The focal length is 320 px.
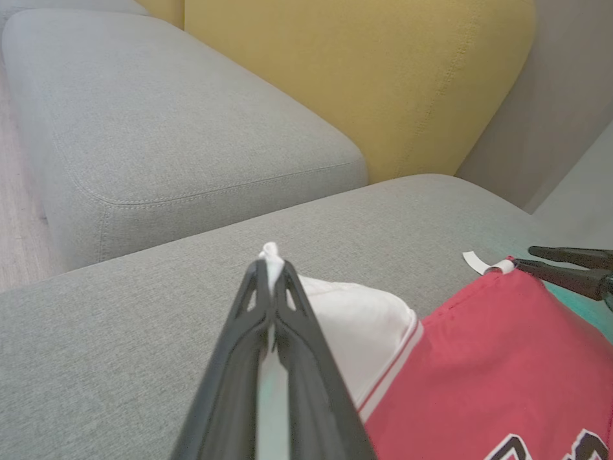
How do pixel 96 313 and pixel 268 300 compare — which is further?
pixel 96 313

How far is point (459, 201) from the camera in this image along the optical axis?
530 millimetres

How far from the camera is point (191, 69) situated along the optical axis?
699 millimetres

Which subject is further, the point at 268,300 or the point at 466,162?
the point at 466,162

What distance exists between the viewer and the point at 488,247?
42.3 centimetres

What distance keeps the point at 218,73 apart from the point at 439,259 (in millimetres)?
641

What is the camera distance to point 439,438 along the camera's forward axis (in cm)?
19.9

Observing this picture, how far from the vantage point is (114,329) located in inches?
8.12

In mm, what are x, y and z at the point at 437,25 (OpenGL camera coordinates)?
(228, 357, -586)

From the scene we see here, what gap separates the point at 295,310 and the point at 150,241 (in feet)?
1.190

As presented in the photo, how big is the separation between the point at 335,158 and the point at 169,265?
420 millimetres

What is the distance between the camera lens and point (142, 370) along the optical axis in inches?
7.41

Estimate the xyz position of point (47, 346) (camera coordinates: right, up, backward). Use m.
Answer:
(-0.170, -0.077, -0.184)

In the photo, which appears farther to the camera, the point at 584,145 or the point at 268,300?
the point at 584,145

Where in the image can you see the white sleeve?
(360, 328)

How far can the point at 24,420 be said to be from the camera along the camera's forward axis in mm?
149

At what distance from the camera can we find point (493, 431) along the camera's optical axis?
21.4cm

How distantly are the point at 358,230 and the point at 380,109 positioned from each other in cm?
40.6
